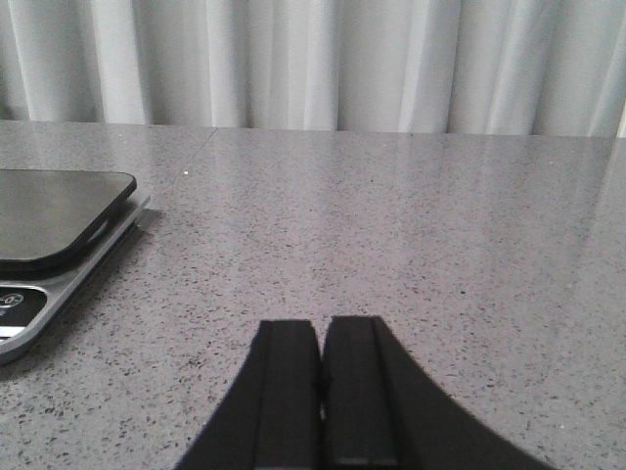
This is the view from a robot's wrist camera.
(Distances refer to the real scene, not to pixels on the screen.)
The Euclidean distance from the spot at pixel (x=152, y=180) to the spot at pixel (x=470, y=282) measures three hundred sixteen millimetres.
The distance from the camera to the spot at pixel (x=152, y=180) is four hundred seventy-seven millimetres.
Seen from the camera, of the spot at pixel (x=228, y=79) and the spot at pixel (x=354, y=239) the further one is the spot at pixel (x=228, y=79).
